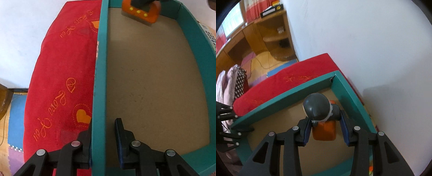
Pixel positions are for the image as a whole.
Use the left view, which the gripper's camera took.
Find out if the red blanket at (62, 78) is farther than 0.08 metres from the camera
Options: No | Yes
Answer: Yes
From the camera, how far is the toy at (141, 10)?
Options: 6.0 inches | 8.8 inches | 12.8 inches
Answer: 6.0 inches
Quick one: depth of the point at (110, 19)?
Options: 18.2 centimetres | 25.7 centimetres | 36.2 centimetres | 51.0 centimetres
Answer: 18.2 centimetres
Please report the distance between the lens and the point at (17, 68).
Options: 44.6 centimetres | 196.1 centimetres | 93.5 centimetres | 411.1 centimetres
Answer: 44.6 centimetres
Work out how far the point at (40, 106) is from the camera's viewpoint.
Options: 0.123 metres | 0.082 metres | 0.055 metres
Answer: 0.123 metres
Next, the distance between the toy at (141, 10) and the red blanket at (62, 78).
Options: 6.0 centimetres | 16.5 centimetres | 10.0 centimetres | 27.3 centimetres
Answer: 16.5 centimetres
